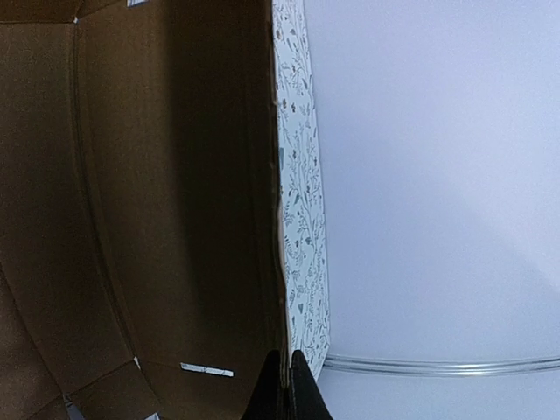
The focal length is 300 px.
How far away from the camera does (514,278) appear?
1.731 ft

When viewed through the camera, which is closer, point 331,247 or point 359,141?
point 359,141

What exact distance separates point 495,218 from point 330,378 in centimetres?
57.5

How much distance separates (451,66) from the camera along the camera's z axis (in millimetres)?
461

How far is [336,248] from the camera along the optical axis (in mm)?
659

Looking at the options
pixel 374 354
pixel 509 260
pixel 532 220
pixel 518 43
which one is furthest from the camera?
pixel 374 354

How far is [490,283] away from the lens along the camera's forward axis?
1.813ft

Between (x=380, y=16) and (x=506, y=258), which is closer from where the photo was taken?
(x=380, y=16)

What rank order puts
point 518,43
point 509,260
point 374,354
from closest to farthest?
point 518,43, point 509,260, point 374,354

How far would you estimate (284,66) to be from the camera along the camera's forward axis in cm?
41.2

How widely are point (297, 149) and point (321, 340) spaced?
0.444 meters

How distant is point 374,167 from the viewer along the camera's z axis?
0.576 metres

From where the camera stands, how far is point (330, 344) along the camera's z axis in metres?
0.752

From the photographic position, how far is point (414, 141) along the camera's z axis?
0.532 m

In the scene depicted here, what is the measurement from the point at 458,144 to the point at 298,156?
0.320m

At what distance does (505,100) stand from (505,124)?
0.049 metres

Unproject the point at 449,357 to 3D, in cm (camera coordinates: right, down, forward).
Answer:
(44.9, 39.9, 64.3)

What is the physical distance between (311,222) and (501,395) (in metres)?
0.680

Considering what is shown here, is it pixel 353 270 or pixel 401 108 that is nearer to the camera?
pixel 401 108

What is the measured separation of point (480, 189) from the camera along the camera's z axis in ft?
1.673

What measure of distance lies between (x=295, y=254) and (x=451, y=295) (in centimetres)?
41.9

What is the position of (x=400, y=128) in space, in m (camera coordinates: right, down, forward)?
(0.230, -0.155, 0.534)

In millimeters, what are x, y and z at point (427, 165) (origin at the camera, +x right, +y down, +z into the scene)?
(288, -84, 538)
